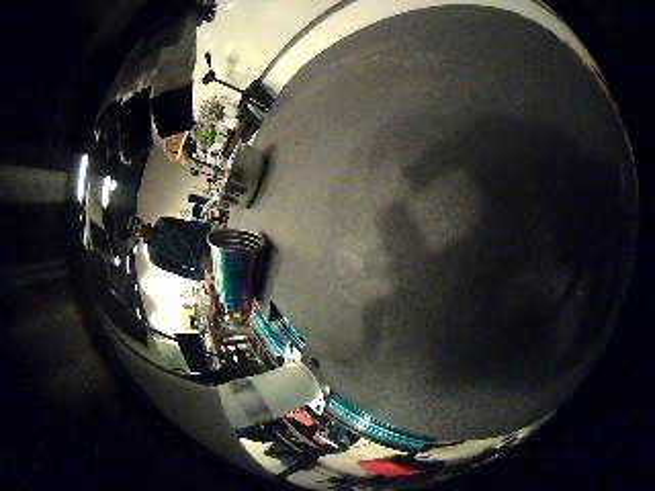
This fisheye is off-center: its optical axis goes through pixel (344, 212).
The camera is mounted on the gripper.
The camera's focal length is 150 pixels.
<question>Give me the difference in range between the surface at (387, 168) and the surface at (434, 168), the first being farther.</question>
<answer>Around 2.6 cm.</answer>
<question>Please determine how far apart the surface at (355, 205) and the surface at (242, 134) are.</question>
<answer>Around 156.8 cm.</answer>
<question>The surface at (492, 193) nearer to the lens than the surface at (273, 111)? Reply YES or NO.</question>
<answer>YES.</answer>
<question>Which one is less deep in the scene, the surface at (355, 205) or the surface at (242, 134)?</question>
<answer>The surface at (355, 205).</answer>
